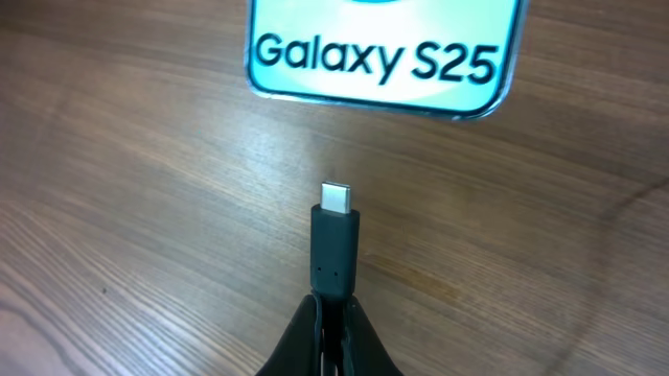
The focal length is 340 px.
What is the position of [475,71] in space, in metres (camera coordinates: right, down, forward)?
(0.033, -0.026, 0.077)

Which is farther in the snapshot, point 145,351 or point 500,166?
point 145,351

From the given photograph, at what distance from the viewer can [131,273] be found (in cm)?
38.2

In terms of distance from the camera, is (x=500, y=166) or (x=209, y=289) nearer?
(x=500, y=166)

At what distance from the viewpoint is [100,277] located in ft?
1.280

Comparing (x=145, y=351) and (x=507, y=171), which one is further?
(x=145, y=351)

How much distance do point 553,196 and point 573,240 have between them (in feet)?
0.131

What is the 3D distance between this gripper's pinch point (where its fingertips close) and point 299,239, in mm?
250

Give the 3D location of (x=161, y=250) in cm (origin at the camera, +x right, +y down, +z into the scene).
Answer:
(-19.0, 7.1, 37.8)

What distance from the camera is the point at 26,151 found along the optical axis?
18.36 inches

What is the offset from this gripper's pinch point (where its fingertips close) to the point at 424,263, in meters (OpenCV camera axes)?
(0.086, 0.035, 0.214)

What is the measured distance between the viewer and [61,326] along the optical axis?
1.273 feet

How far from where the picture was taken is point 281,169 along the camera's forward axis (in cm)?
36.5

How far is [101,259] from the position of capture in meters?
0.395

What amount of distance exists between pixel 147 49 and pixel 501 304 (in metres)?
0.514

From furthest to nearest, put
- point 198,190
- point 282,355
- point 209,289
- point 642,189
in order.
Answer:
1. point 198,190
2. point 209,289
3. point 642,189
4. point 282,355

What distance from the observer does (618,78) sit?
12.06 inches

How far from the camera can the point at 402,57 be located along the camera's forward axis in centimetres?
8.1

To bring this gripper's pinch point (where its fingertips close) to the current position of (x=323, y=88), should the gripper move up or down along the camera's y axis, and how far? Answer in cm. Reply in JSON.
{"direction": "up", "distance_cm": 6.1}

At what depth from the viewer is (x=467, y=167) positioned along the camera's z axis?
0.320m

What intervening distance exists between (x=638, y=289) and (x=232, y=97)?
42.9 centimetres

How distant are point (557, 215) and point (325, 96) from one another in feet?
0.945

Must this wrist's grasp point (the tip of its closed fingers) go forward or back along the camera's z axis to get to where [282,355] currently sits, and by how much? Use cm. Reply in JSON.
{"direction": "back", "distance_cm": 3.3}

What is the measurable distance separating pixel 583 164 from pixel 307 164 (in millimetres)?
256

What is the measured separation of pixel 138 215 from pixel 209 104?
0.155 metres

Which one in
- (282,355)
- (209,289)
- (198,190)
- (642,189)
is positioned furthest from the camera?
(198,190)

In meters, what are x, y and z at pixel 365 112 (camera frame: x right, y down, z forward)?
(0.036, -0.079, 0.357)
